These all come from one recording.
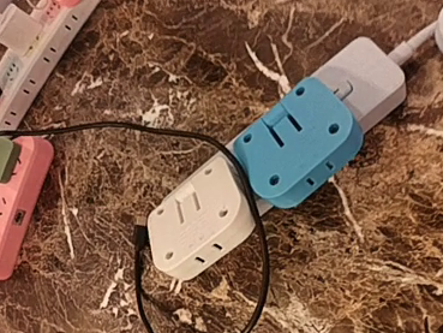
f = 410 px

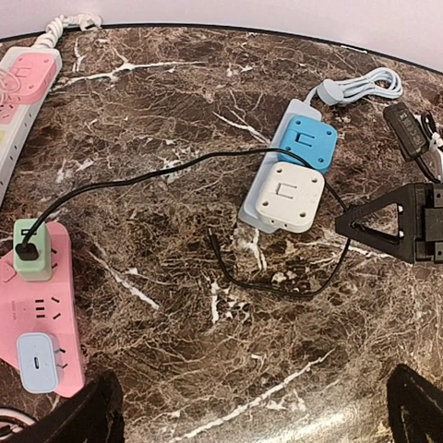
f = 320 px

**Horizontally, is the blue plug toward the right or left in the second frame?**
right

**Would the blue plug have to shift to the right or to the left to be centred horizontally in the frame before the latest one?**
left

